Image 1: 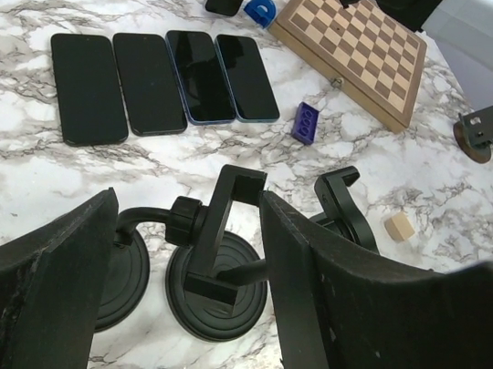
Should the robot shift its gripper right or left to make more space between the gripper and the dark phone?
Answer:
right
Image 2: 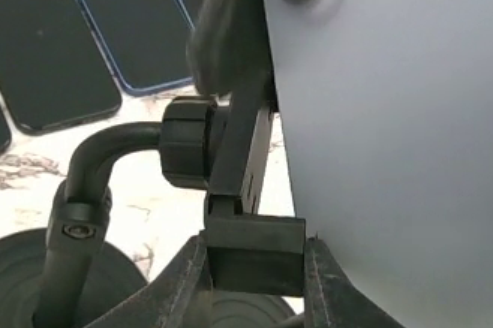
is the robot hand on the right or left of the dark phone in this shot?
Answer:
right
